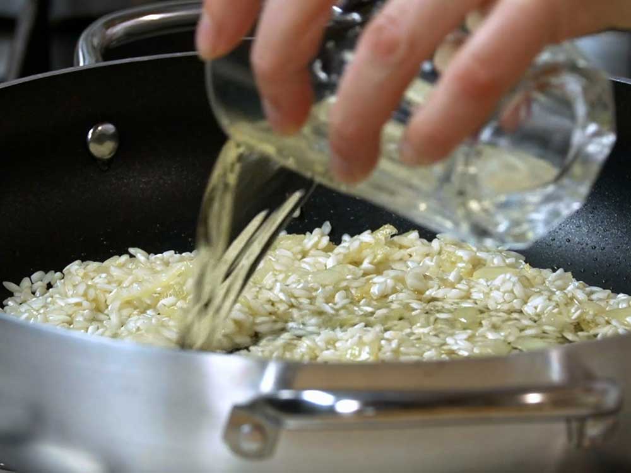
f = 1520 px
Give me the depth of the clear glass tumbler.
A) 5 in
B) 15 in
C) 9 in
B) 15 in
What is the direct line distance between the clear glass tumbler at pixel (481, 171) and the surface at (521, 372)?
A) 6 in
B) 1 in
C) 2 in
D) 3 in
C) 2 in
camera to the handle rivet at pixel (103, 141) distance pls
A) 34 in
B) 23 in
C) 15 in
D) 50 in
B) 23 in
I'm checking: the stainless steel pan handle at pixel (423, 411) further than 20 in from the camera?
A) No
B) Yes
A) No
